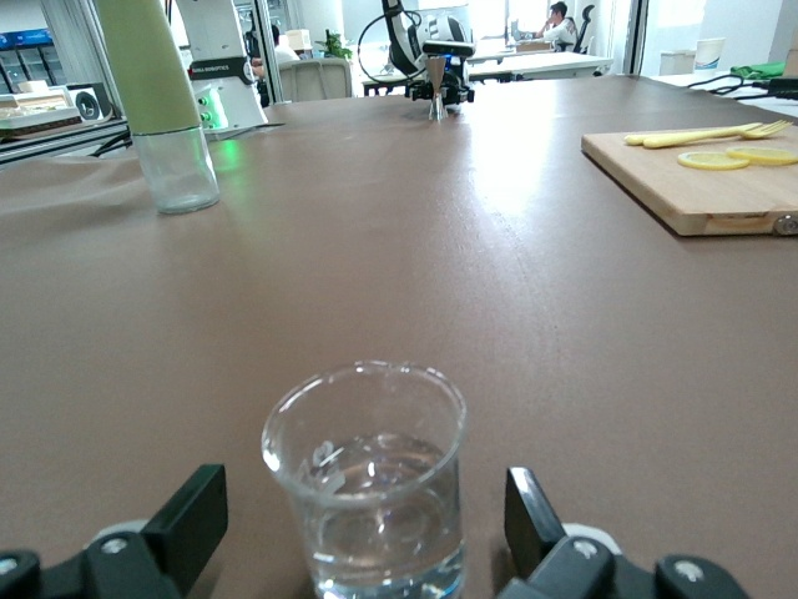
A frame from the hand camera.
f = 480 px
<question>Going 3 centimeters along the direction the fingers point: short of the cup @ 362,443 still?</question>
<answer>no</answer>
